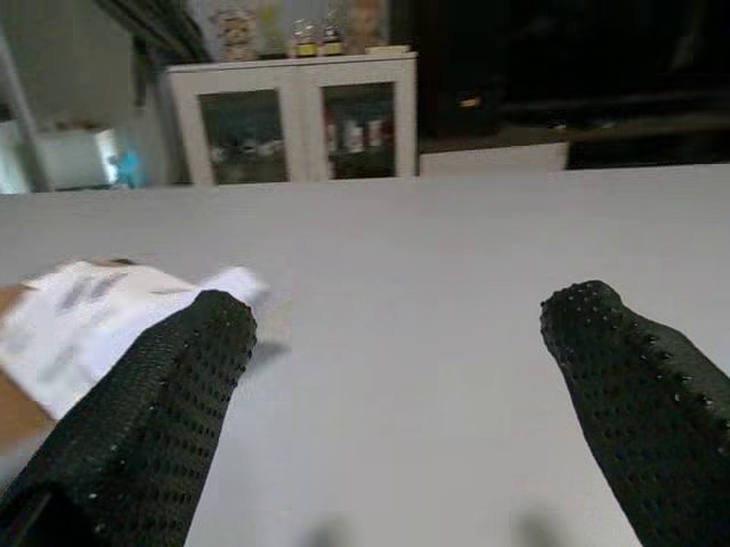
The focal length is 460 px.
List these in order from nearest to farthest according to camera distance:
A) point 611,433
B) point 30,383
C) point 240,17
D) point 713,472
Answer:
point 713,472
point 611,433
point 30,383
point 240,17

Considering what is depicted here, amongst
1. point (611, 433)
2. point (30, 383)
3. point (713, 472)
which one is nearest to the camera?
point (713, 472)

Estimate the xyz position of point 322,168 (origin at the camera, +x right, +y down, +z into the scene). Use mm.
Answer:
(-125, -284, 1300)

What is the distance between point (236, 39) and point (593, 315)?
1444mm

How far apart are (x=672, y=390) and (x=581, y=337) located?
0.96 inches

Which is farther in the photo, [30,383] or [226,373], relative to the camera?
[30,383]

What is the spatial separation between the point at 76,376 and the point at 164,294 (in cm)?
6.1

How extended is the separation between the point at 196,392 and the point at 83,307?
0.702ft

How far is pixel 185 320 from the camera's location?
82 millimetres

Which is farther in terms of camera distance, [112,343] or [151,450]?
[112,343]

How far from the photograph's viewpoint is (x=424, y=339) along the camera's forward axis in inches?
11.27

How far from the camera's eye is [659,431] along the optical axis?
68 mm

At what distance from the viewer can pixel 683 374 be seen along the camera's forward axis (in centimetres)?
6.6

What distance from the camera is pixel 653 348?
0.072 metres

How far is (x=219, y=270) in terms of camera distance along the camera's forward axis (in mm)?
395

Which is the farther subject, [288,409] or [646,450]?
[288,409]

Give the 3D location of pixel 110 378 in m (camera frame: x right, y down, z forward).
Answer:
(-0.038, 0.017, 0.068)

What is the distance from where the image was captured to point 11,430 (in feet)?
0.688

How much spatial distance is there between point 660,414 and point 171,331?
7.9 centimetres

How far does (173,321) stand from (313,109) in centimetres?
123.7

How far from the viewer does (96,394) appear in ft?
0.215

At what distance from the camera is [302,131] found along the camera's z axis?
125.4cm

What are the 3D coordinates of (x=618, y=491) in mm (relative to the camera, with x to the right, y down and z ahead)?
(44, 39, 78)
